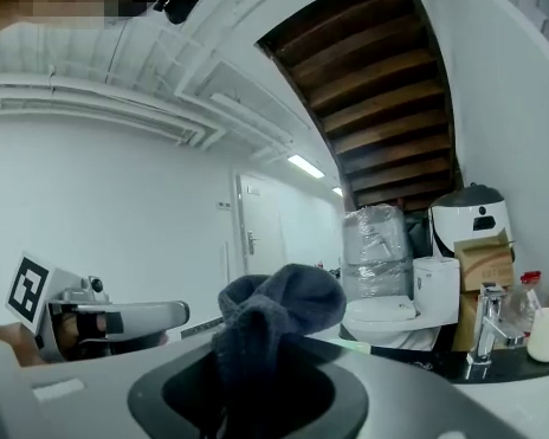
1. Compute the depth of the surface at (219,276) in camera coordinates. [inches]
78.1 in
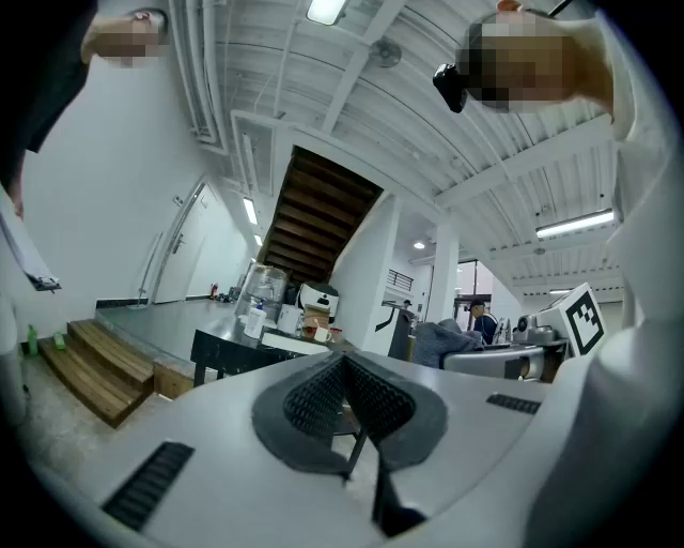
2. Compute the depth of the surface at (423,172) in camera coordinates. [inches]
65.9 in
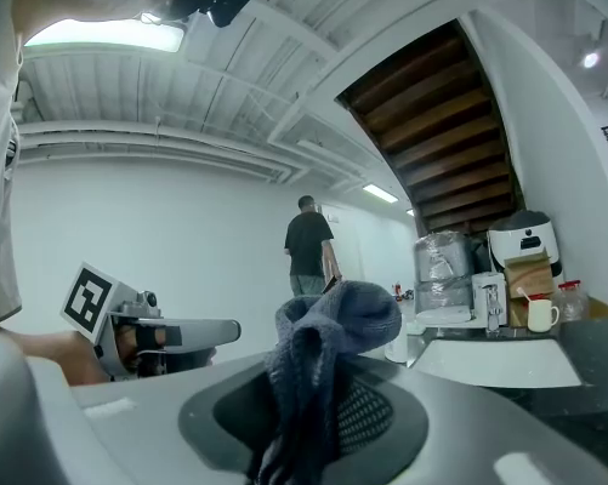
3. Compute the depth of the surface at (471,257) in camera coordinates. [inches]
51.6 in
